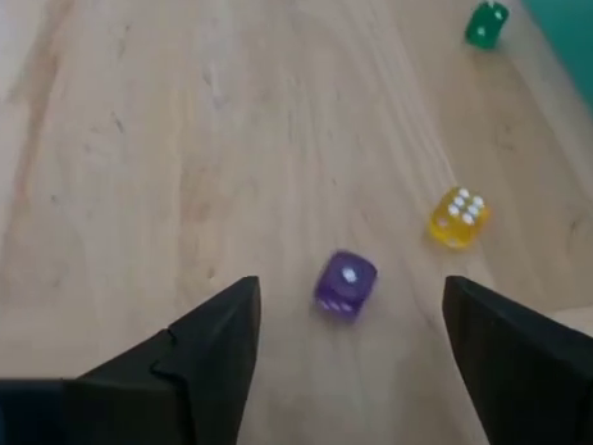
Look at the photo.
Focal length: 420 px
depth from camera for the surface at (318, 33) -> 17.6 cm
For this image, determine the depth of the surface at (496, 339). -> 7.8 cm
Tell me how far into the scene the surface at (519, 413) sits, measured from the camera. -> 7.2 cm
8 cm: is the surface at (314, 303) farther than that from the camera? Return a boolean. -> True
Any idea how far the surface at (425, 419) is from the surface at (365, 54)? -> 13.8 cm
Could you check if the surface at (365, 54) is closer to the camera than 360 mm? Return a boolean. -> True
